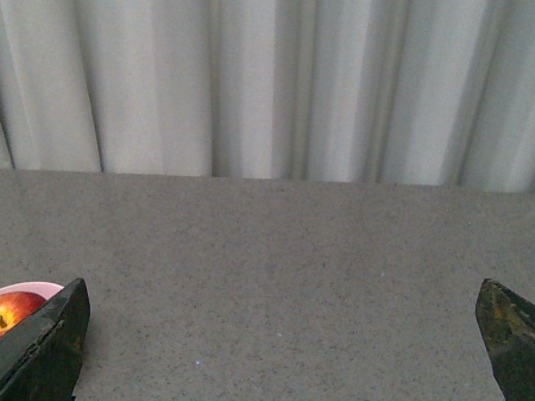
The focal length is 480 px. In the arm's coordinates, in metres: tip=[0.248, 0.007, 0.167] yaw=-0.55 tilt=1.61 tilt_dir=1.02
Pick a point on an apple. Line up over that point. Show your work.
Apple: at (5, 309)
Where the gripper would land: below the image
Gap right in the image ~ -0.215 m
Gap up in the image ~ 0.235 m
Image right, in the arm's axes = (cos(yaw), sin(yaw)) = (cos(-0.55), sin(-0.55)) = (0.853, -0.523)
Image up, in the arm's axes = (-sin(yaw), cos(yaw)) = (0.523, 0.853)
Move = gap right * image right + gap up * image up = -0.215 * (0.853, -0.523) + 0.235 * (0.523, 0.853) = (-0.060, 0.313) m
New position = tip + move = (0.248, 0.007) + (-0.060, 0.313) = (0.188, 0.320) m
Length of the move = sqrt((-0.060)**2 + 0.313**2) = 0.319 m
Lined up before moving (within 0.02 m)? 0.319 >= 0.02, so no
